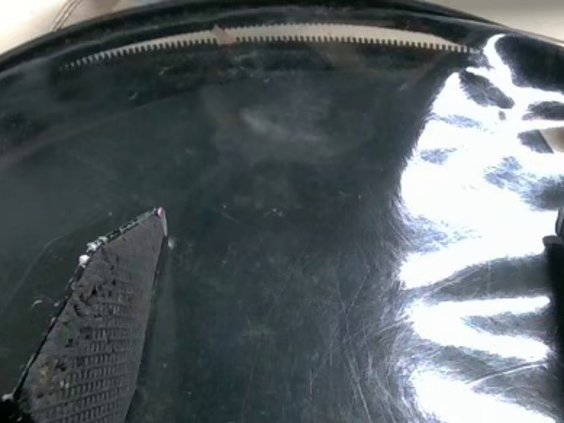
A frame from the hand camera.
Q: Estimate, in the real 3D scene, the distance from the spot at (213, 200) to the spot at (216, 161).
(A) 0.9 inches
(B) 0.4 inches
A: B
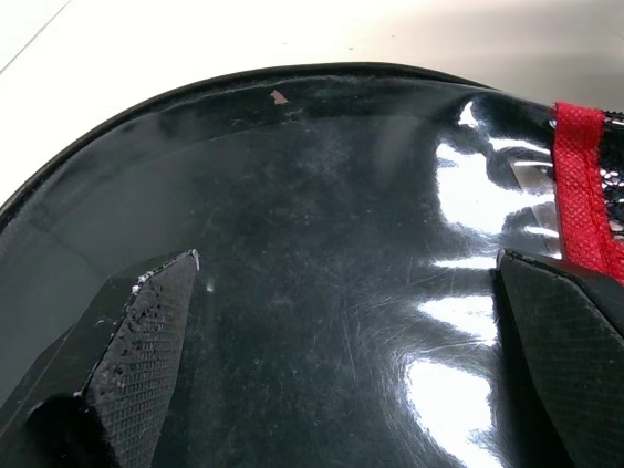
Q: Estimate, in the real 3D scene, the distance from the spot at (487, 185) to the spot at (521, 335).
(A) 2.6 inches
(B) 3.9 inches
(C) 1.7 inches
A: C
